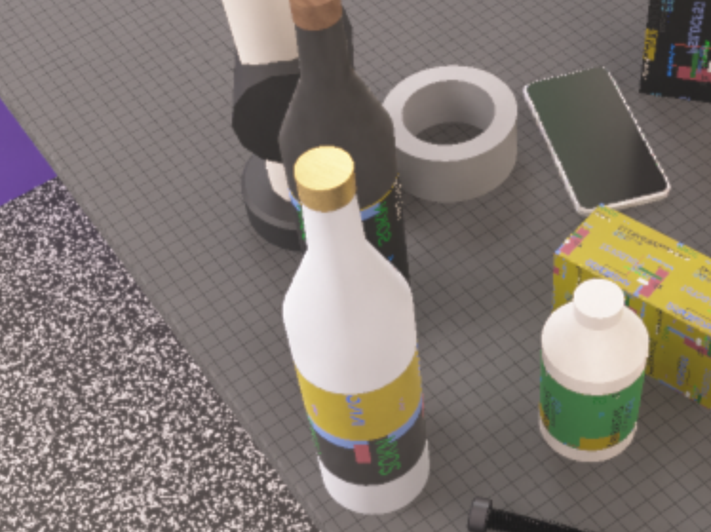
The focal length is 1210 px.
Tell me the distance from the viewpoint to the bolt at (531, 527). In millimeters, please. 789
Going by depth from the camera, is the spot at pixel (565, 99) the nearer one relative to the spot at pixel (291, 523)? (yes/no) yes
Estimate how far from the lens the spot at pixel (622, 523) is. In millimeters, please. 804
